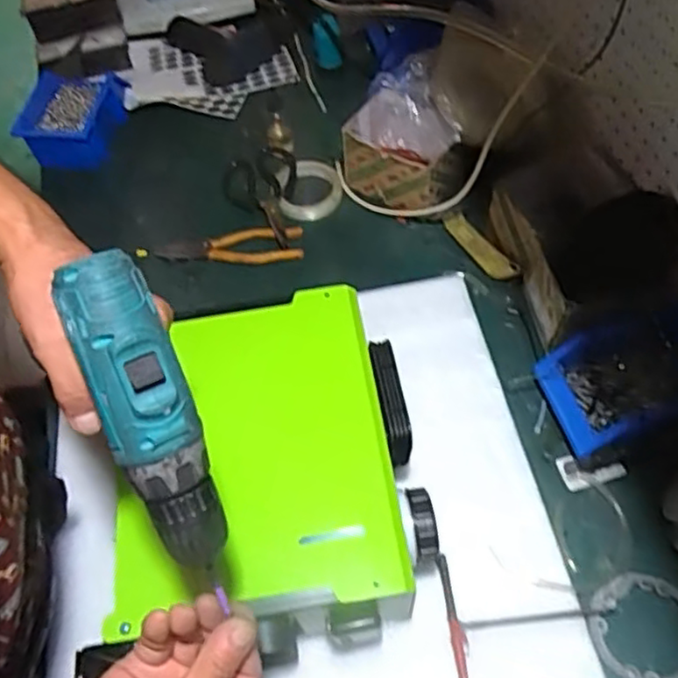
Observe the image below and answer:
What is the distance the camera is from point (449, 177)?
2.821 feet

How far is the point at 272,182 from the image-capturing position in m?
0.93

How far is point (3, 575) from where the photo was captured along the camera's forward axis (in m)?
0.40

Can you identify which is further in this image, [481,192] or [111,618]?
[481,192]

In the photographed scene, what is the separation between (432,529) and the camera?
0.58 meters

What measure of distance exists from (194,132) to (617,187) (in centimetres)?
60.4

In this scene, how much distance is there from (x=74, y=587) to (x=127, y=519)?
178 mm

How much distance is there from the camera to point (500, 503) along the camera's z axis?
0.68 metres

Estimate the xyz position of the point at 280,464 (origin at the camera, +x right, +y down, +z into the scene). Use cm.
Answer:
(-5.0, 10.8, 56.2)

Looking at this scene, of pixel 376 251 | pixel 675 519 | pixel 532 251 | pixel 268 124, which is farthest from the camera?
pixel 268 124

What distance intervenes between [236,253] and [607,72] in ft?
1.67

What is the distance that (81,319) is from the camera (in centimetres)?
34.2

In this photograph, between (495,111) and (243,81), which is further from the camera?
(243,81)

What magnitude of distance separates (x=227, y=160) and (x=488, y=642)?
0.70 metres

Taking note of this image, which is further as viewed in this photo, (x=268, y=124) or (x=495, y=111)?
(x=268, y=124)

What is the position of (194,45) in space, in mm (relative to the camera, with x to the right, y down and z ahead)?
(-237, -481, 1078)

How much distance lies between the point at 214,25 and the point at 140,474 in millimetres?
923

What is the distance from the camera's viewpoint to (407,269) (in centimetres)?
84.9

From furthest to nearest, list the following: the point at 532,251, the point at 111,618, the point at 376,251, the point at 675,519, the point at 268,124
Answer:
the point at 268,124 > the point at 376,251 > the point at 532,251 > the point at 675,519 > the point at 111,618

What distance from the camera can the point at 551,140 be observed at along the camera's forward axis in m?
0.81

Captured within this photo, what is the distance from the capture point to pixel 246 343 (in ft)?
2.04

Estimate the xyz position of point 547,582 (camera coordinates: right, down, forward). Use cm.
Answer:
(20.1, 23.6, 63.5)

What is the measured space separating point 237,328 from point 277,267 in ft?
0.81
